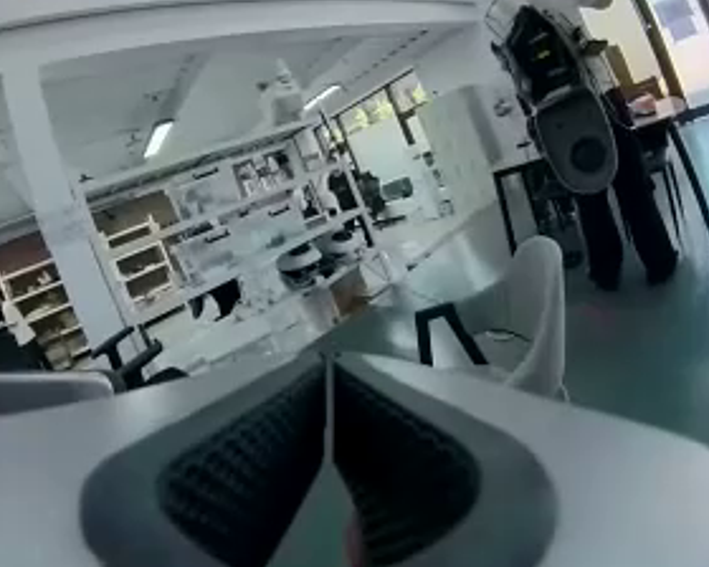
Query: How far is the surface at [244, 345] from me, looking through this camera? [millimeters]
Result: ~2044 millimeters
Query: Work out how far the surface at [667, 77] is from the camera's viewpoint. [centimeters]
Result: ~343.3 centimeters
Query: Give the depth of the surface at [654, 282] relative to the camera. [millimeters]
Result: ~1677 millimeters
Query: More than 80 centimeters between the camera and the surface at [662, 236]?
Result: Yes
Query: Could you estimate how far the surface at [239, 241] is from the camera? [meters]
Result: ~2.483 meters
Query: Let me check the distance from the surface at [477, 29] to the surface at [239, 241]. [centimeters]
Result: ~473.8 centimeters
